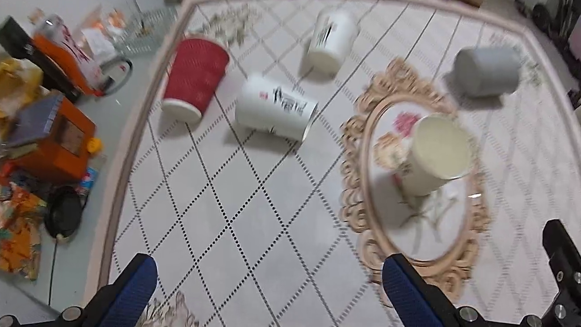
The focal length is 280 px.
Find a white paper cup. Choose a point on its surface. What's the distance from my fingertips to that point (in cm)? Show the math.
Where the fingertips would meet: at (266, 246), depth ≈ 13.1 cm
White paper cup: at (267, 104), depth ≈ 31.2 cm
Ahead = object depth - fingertip depth = 31.2 - 13.1 = 18.1 cm
Right of the fingertips ≈ 0.0 cm
Down from the fingertips ≈ -11.6 cm
Total distance = sqrt(ahead^2 + right^2 + down^2) = sqrt(18.1^2 + 0.0^2 + (-11.6)^2) = 21.5 cm
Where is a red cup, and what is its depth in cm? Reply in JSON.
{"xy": [199, 64], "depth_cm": 35.4}
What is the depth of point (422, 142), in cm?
24.0
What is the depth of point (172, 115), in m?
0.381
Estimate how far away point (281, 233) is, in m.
0.311
